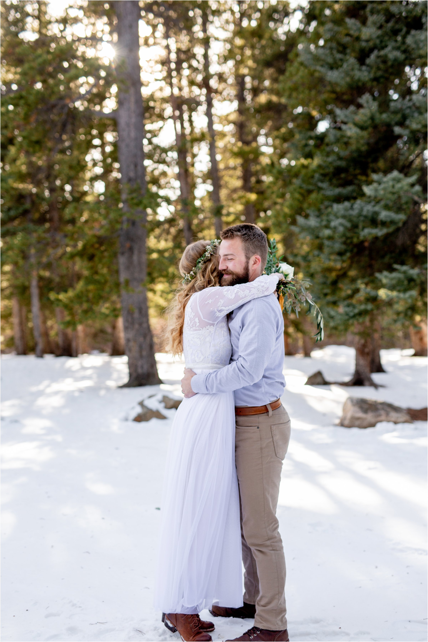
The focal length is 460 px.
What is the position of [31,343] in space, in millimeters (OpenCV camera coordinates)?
(-10740, 1304, 27203)

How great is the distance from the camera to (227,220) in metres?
13.2

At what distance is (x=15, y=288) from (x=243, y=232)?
1994 cm

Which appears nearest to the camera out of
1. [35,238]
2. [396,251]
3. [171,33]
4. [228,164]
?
[396,251]

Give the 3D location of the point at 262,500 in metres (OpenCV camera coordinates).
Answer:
(0.26, 0.95, 2.46)

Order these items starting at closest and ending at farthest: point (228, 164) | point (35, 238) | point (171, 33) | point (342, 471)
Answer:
point (342, 471) < point (35, 238) < point (171, 33) < point (228, 164)

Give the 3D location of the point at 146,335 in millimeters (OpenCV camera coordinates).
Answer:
(-1660, 362, 11414)

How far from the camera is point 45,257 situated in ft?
43.5

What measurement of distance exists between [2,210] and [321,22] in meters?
12.1

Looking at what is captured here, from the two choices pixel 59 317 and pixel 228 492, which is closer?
pixel 228 492

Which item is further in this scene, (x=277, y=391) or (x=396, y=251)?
(x=396, y=251)

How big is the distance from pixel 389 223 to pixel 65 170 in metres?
9.78

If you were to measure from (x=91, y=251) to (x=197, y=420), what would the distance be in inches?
385

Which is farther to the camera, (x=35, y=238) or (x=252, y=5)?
(x=252, y=5)

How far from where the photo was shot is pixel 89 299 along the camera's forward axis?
11930mm

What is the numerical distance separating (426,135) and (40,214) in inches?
570

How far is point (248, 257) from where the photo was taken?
8.48 feet

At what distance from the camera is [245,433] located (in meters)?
2.53

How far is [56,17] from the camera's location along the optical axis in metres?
10.9

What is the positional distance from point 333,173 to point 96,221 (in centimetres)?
579

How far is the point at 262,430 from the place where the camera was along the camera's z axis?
2.51 m

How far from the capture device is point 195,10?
1378cm

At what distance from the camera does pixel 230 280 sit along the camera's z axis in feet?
8.63
